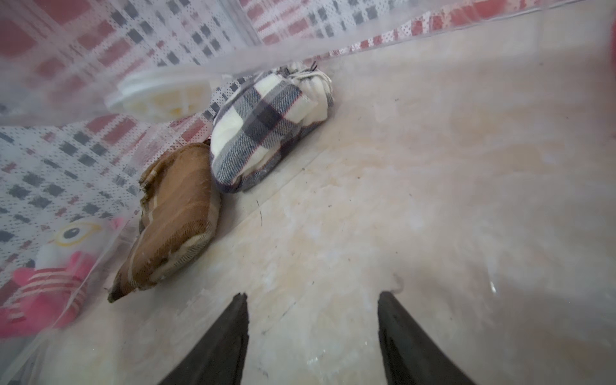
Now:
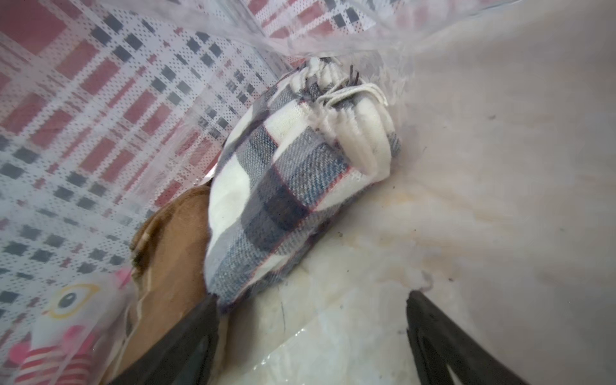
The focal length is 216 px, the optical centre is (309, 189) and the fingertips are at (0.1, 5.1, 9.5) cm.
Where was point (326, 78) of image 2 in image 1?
[293, 67]
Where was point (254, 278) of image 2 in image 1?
[247, 166]
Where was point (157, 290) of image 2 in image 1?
[165, 201]
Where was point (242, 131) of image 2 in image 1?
[237, 94]
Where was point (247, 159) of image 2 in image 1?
[241, 107]
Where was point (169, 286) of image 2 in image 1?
[177, 199]
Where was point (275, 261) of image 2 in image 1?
[260, 155]
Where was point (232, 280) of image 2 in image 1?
[234, 163]
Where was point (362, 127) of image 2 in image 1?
[312, 86]
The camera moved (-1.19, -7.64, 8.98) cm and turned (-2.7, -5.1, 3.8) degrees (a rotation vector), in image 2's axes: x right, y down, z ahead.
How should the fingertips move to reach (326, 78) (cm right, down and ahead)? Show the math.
In image 1: (293, 67)
Lens distortion: small, but non-square pixels can throw off triangulation
Depth by eye: about 20.9 cm
Right of the camera: about 1.7 cm
Down from the camera: about -10.0 cm
Offset = (right, down, depth) - fingertips = (1.7, -10.0, 20.9) - (0.1, 5.1, 9.5) = (1.6, -15.1, 11.4) cm
If I closed now, would that point be between the fingertips? no
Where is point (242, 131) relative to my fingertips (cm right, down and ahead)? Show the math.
In image 1: (237, 94)
Lens distortion: small, but non-square pixels can throw off triangulation
Depth by eye: about 24.6 cm
Right of the camera: about -7.6 cm
Down from the camera: about -6.2 cm
Offset = (right, down, depth) - fingertips = (-7.6, -6.2, 24.6) - (0.1, 5.1, 9.5) = (-7.7, -11.3, 15.1) cm
If I closed now, would that point be between the fingertips? no
